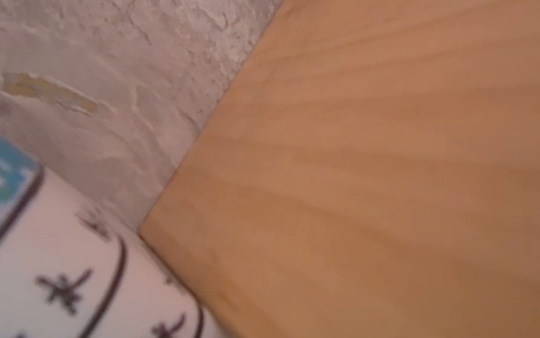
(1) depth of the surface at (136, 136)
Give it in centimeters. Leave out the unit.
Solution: 12.2
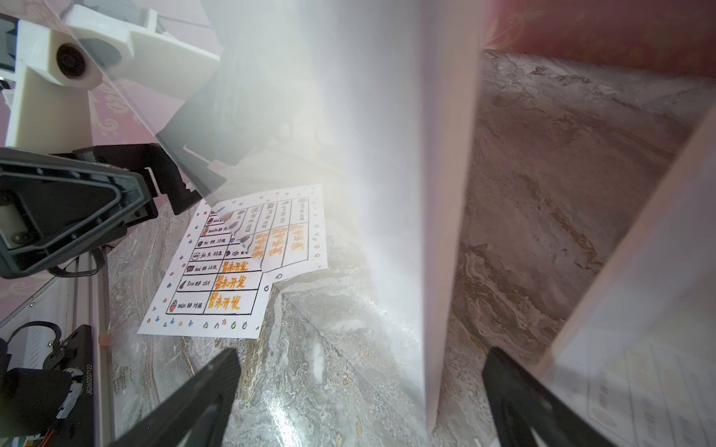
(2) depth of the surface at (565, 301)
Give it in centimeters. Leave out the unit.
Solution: 20.8
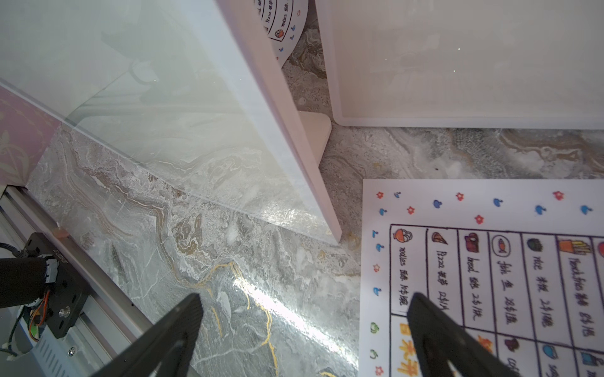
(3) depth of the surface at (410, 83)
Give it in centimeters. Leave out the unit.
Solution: 17.7
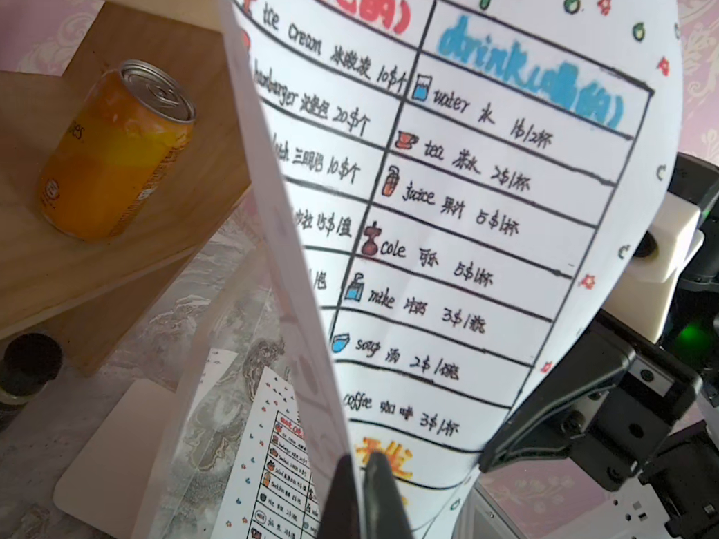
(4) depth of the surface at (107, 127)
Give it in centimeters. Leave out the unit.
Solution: 28.1
